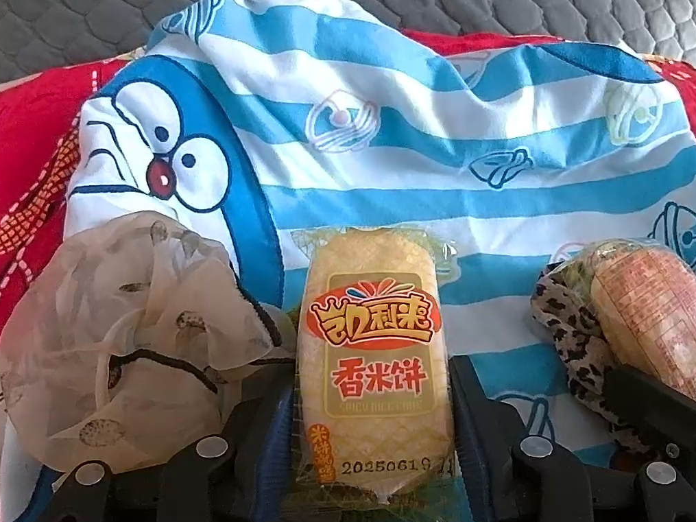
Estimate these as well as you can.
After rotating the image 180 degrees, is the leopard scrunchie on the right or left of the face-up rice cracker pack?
Left.

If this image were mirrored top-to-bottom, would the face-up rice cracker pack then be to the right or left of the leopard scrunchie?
Left.

